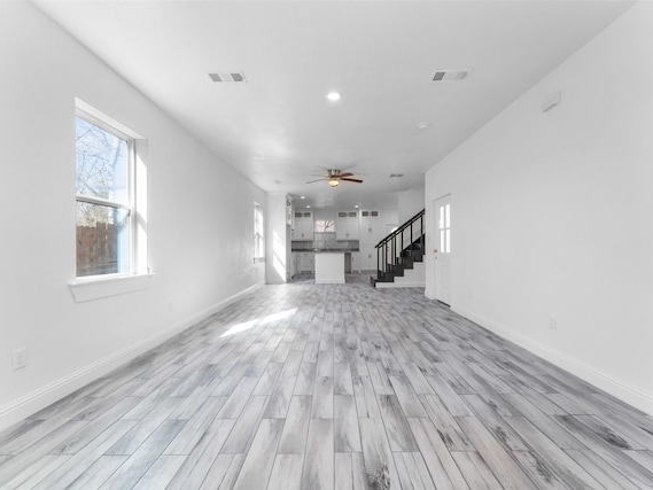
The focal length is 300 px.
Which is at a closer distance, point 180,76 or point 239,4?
point 239,4

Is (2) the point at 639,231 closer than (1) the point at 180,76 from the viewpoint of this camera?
Yes

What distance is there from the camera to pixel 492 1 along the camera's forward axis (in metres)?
1.96

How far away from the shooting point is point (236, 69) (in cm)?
277

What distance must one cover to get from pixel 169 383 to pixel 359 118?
3.46 m

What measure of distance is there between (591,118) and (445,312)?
3.42 meters

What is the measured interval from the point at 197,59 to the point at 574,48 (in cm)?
315

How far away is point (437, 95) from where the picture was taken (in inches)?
126

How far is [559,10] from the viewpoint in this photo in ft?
6.64

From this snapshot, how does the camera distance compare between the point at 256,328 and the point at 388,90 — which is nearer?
the point at 388,90

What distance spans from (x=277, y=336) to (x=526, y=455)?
279 cm

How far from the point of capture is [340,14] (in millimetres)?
2094

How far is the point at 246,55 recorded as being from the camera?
8.42ft

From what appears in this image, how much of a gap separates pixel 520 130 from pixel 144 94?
4.08 meters

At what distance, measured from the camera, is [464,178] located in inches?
186

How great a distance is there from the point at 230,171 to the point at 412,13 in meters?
4.71

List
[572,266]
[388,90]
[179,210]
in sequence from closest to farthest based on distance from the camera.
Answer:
[572,266] < [388,90] < [179,210]

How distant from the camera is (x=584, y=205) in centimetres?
241

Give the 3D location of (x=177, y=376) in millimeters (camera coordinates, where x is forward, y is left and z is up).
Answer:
(2620, 1267, -1126)

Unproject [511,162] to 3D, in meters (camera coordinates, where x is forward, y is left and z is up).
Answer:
(3.43, -2.16, 0.96)

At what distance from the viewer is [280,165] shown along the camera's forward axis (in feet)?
19.8

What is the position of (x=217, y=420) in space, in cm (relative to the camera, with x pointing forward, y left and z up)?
(193, 69, -111)

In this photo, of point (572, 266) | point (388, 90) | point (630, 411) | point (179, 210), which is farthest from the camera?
point (179, 210)
